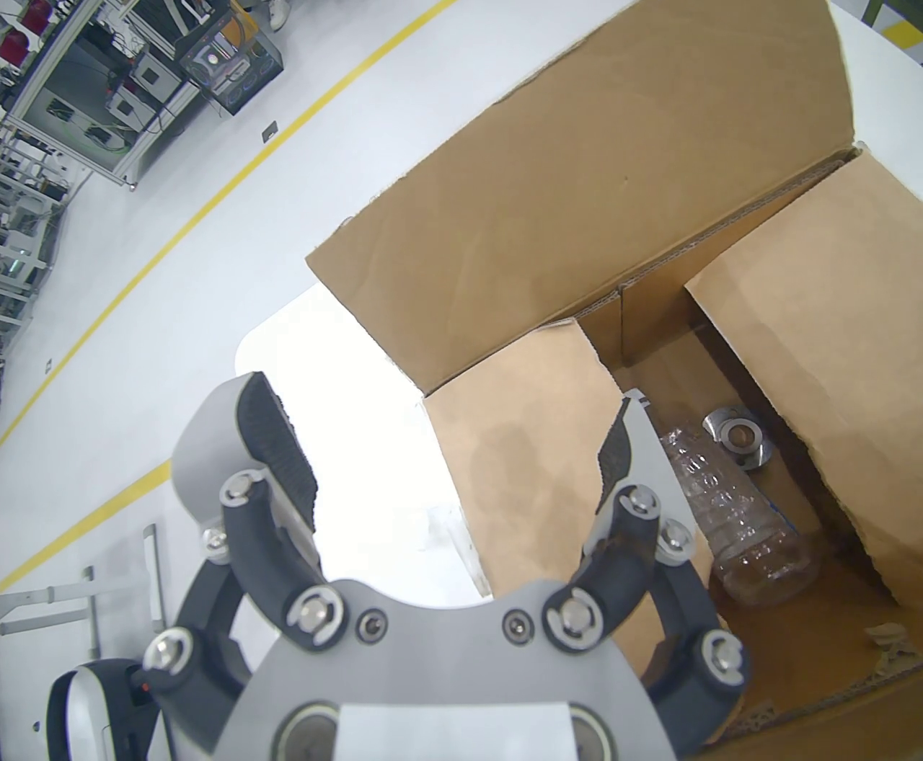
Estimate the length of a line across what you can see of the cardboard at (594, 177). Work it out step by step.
Physical size ≈ 11.7 cm
Edges: (534, 77), (645, 262)
Apparent size = √((645 − 534)² + (262 − 77)²) = 216 px
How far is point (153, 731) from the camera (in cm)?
119.6
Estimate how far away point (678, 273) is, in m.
0.222
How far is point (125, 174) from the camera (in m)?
2.429
